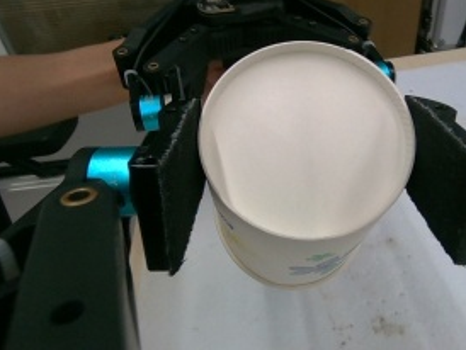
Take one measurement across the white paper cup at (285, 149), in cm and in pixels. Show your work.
Real span ≈ 5.3 cm
Endpoints: (212, 92), (376, 219)
Span in the image = √((376 − 212)² + (219 − 92)²) = 207 px
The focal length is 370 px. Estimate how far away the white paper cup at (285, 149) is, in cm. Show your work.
Depth = focal length × real span ÷ span in the image = 370 × 5.3 ÷ 207 = 9.5 cm
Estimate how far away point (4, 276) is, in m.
0.07
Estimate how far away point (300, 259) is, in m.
0.10
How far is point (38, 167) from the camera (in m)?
1.42
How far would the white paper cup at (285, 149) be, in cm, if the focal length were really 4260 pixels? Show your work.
Depth = focal length × real span ÷ span in the image = 4260 × 5.3 ÷ 207 = 109.1 cm
